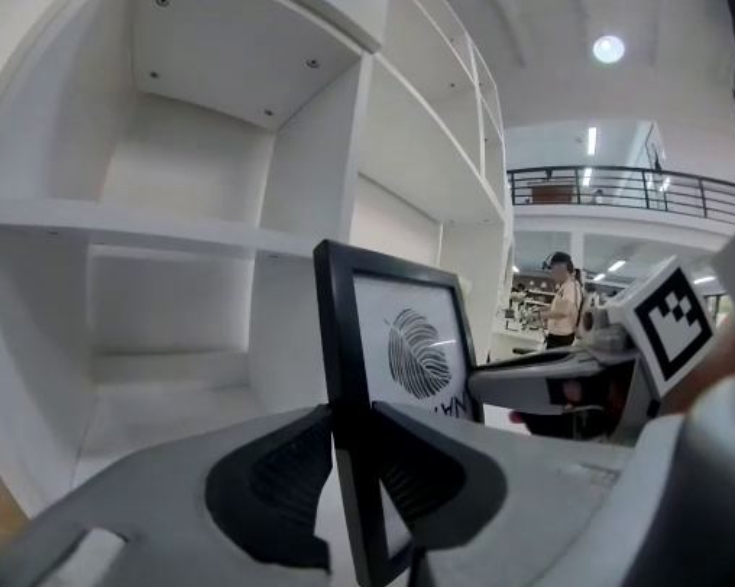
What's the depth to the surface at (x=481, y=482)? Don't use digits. Four centimetres
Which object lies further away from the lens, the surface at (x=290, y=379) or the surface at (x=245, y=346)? The surface at (x=245, y=346)
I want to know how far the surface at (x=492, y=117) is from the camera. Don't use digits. Fifty-six centimetres
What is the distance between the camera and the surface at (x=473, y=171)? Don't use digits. Forty-three centimetres
